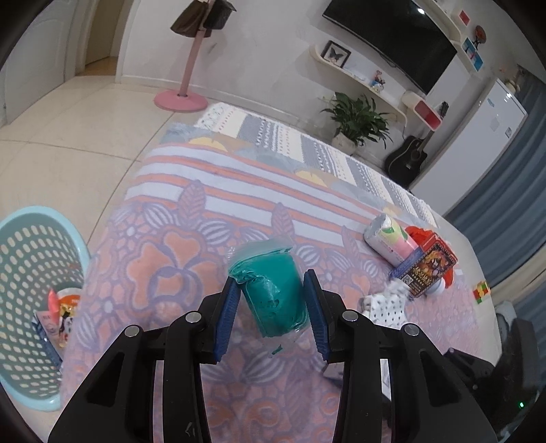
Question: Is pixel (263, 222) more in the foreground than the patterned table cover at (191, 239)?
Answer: No

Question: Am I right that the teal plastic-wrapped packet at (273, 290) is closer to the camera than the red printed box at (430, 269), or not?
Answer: Yes

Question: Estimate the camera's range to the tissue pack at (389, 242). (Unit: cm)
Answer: 24.2 cm

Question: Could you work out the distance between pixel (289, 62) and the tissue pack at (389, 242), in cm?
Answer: 146.0 cm

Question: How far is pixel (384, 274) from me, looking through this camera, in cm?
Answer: 25.2 cm

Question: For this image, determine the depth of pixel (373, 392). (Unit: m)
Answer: 0.038 m

